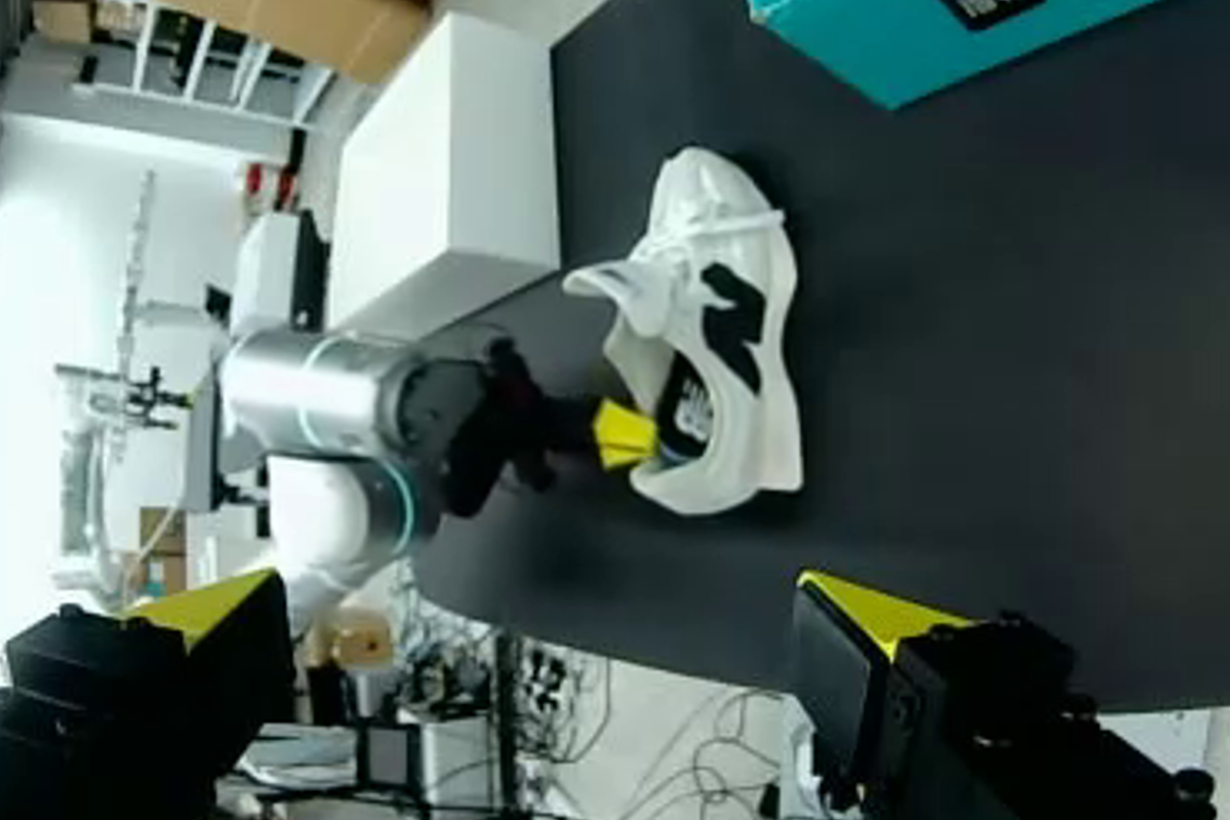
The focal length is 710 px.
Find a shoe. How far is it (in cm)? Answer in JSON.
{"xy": [708, 281], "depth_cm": 49.4}
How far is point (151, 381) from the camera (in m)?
1.654
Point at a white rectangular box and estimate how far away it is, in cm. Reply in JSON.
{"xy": [448, 225], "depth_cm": 69.2}
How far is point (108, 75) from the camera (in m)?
4.215
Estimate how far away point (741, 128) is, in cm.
57.0
